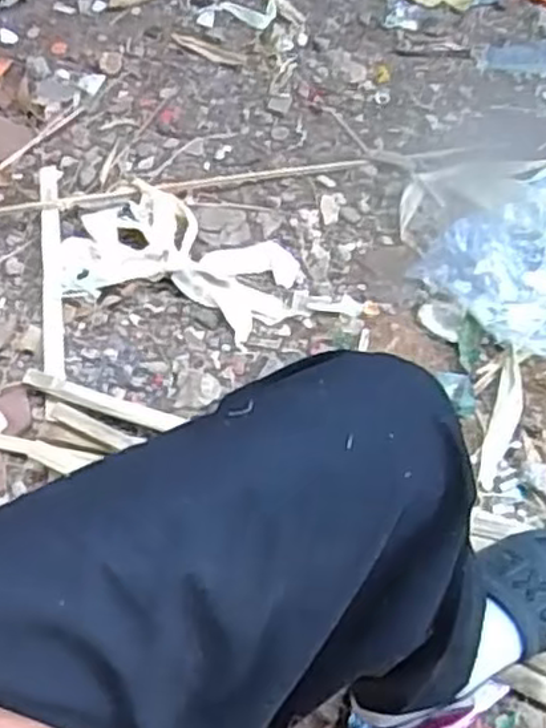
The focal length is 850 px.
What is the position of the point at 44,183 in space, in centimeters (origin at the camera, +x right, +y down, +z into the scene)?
(-34.8, -27.3, 125.3)

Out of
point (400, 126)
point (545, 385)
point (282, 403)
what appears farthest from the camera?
point (400, 126)

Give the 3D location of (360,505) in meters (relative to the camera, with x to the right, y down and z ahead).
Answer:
(0.039, 0.064, 0.390)

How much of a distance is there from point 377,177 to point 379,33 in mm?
366

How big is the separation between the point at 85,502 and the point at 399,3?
1343mm

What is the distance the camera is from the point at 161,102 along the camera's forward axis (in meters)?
1.368

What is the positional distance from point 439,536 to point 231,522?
0.108m

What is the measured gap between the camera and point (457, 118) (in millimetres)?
1358

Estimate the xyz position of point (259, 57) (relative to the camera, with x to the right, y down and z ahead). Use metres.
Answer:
(-0.025, -0.520, 1.422)

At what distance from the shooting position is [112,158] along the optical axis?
1266mm

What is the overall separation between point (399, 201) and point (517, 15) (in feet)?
1.732

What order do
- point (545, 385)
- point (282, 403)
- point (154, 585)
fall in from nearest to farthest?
point (154, 585)
point (282, 403)
point (545, 385)

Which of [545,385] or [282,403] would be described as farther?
[545,385]

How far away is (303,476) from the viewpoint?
388 millimetres

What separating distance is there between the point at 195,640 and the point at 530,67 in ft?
4.169

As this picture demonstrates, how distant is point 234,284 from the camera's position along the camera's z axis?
1102 mm

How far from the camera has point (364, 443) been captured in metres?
0.399

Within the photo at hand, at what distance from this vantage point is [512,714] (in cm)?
80.1

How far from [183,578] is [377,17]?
4.365ft

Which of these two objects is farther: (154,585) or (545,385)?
(545,385)

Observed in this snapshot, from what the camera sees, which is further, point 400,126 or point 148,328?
point 400,126

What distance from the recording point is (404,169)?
1.263 metres

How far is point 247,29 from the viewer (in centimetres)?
146.4
